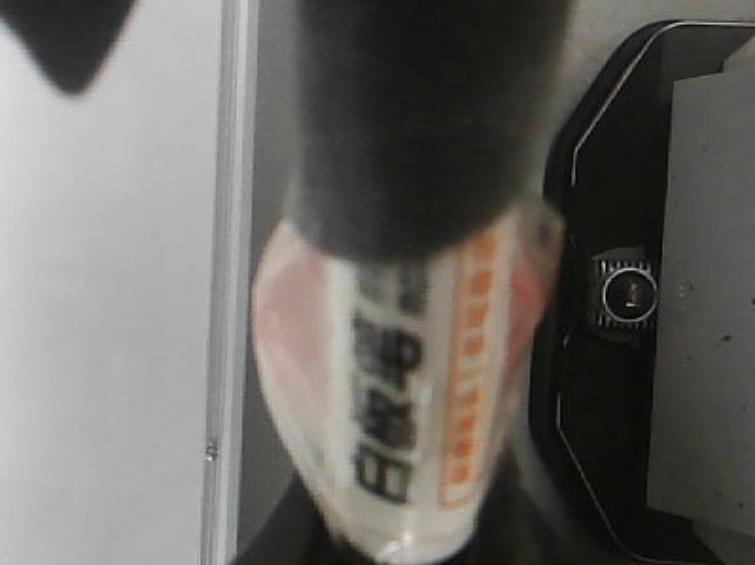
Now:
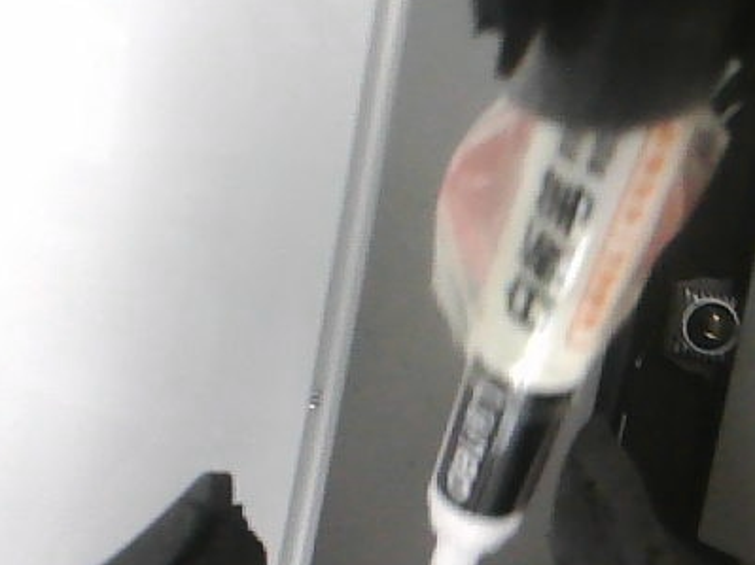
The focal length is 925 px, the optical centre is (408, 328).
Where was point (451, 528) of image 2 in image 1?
moved
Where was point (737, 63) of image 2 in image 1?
moved
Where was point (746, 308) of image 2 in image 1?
[661, 273]
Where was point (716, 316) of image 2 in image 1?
[633, 284]
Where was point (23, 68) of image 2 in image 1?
out of view
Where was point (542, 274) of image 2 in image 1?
moved
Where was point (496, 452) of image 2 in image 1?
moved
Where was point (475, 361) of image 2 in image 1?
moved
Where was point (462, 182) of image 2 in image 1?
moved
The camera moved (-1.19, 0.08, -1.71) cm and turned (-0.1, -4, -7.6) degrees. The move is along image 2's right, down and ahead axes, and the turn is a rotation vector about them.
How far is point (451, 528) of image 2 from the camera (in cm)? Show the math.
In image 1: it moved, so can't triangulate
Depth ≈ 15.3 cm
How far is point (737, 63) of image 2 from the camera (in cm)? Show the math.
In image 1: it moved, so can't triangulate
Depth ≈ 9.3 cm
